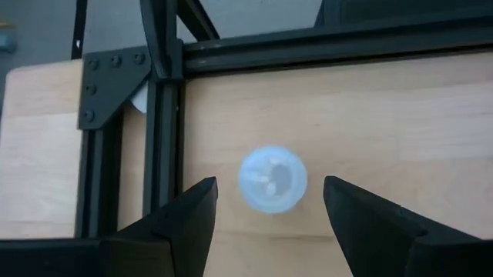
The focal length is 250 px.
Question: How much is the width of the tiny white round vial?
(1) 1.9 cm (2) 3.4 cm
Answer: (2) 3.4 cm

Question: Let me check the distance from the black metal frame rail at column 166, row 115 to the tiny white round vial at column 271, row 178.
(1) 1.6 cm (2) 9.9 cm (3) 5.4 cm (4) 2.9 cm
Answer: (2) 9.9 cm

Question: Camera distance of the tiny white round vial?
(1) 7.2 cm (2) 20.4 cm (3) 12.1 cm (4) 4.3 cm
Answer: (3) 12.1 cm

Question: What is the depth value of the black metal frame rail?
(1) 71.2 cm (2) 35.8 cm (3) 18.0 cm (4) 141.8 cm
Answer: (3) 18.0 cm

